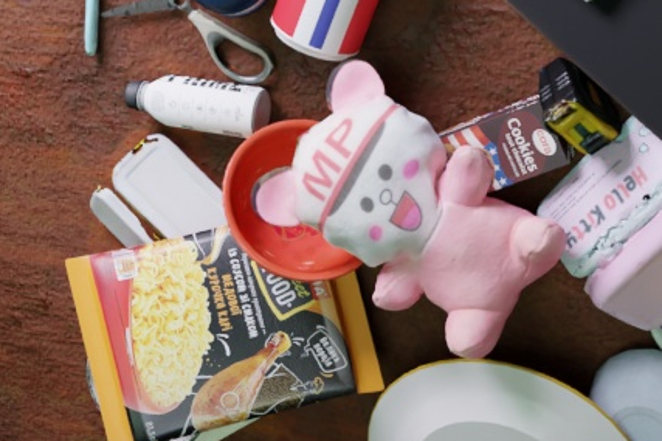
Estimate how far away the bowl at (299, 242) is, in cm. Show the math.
Opposite edges: (270, 124), (318, 281)
Physical span ≈ 12.7 cm
Span in the image = √((318 - 270)² + (281 - 124)²) = 164 px
Focal length ≈ 1420 px
Distance from the camera = focal length · physical span / span in the image = 1420 · 12.7 / 164 = 110.0 cm
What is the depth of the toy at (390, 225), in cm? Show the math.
Opposite edges: (304, 130), (521, 293)
Physical span ≈ 19.8 cm
Span in the image = √((521 - 304)² + (293 - 130)²) = 271 px
Distance from the camera = focal length · physical span / span in the image = 1420 · 19.8 / 271 = 103.7 cm
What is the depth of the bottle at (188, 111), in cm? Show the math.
Opposite edges: (122, 95), (270, 115)
Physical span ≈ 11.9 cm
Span in the image = √((270 - 122)² + (115 - 95)²) = 149 px
Distance from the camera = focal length · physical span / span in the image = 1420 · 11.9 / 149 = 113.4 cm
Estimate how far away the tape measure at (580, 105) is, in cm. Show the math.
Opposite edges: (539, 72), (615, 140)
Physical span ≈ 7.3 cm
Span in the image = √((615 - 539)² + (140 - 72)²) = 102 px
Distance from the camera = focal length · physical span / span in the image = 1420 · 7.3 / 102 = 101.6 cm
